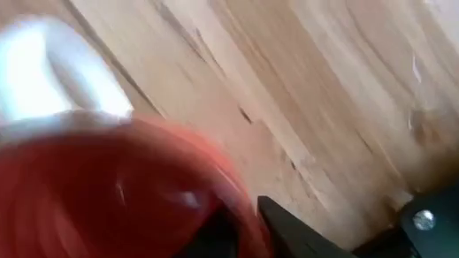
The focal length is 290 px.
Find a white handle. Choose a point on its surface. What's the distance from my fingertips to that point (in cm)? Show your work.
Where the fingertips would meet: pixel (249, 208), depth ~ 10.9 cm
White handle: pixel (37, 48), depth ~ 15.4 cm
Ahead = object depth - fingertip depth = 15.4 - 10.9 = 4.5 cm
Right of the fingertips ~ -11.1 cm
Down from the fingertips ~ -7.9 cm
Distance = sqrt(ahead**2 + right**2 + down**2) = sqrt(4.5**2 + (-11.1)**2 + (-7.9)**2) = 14.3 cm
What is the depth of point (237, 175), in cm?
16.8
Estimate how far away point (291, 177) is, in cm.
16.7
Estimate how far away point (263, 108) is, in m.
0.156
